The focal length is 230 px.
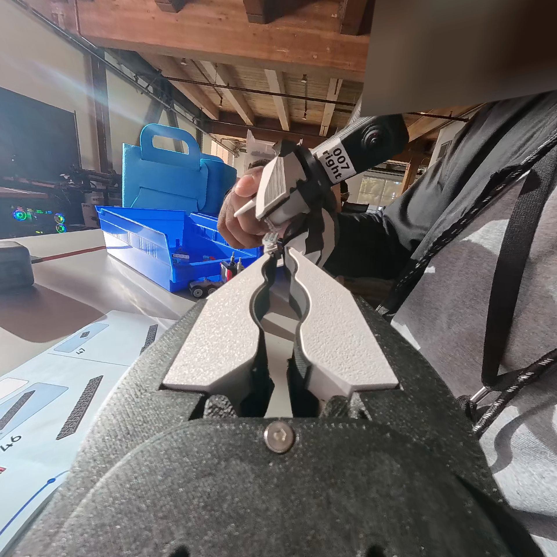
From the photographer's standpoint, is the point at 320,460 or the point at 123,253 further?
the point at 123,253

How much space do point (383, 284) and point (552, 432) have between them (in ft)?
3.803

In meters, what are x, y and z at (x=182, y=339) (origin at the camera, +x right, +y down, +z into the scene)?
(-0.032, 0.020, 0.078)

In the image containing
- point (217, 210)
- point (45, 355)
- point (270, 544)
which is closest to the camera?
point (270, 544)

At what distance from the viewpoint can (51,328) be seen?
0.266 m

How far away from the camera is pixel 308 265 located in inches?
4.61

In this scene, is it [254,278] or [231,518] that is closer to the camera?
[231,518]

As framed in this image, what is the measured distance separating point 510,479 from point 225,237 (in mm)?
297

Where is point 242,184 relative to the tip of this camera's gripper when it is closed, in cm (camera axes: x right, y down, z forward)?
(-3.2, -6.7, 5.6)

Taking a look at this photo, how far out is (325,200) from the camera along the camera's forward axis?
0.233 m

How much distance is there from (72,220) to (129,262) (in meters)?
3.880

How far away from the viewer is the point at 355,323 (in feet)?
0.273

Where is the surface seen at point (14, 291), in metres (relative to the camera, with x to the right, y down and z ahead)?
(-0.369, 0.018, 0.327)

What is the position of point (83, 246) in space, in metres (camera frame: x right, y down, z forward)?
(-0.459, -0.075, 0.549)

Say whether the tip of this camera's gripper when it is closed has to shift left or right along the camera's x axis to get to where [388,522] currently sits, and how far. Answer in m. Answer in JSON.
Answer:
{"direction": "right", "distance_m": 0.018}

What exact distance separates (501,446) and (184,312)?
0.353m

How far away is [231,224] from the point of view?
0.817ft

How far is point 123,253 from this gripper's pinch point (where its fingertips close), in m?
0.467

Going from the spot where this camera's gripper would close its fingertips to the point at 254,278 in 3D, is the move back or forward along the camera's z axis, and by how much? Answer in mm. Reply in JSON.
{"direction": "back", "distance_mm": 45}

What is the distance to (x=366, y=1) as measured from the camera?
257.5 cm

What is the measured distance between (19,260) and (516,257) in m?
0.558

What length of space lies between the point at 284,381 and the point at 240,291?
7.19 inches

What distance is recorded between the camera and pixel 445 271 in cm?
25.4

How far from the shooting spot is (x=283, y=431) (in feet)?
0.172

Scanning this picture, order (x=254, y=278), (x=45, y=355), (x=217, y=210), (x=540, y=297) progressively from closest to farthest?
(x=254, y=278)
(x=540, y=297)
(x=45, y=355)
(x=217, y=210)

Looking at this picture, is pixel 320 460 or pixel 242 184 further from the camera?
pixel 242 184

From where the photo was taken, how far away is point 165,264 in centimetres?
38.2
